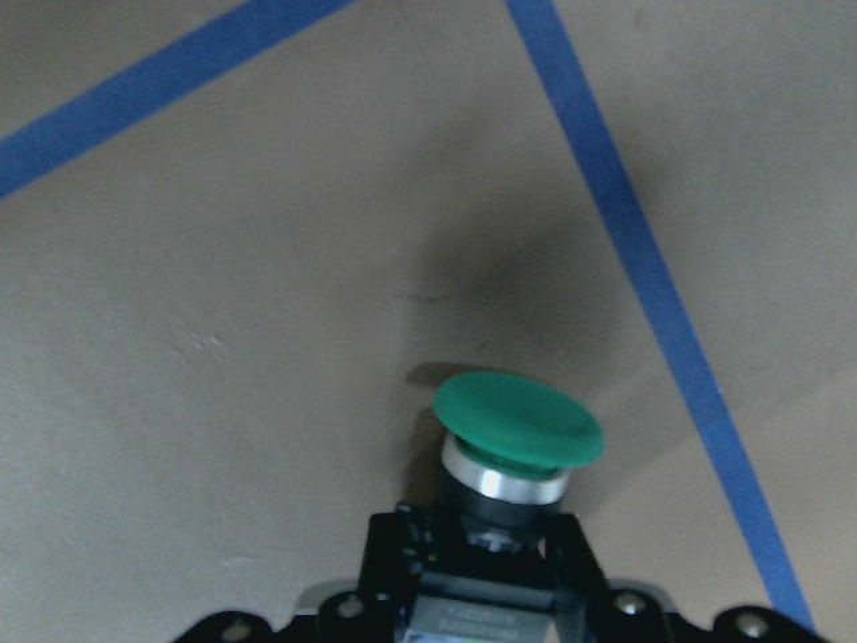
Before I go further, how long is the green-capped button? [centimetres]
The actual length of the green-capped button is close to 4.0 centimetres.
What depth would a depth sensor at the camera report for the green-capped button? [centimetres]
The picture puts the green-capped button at a depth of 13.9 centimetres.
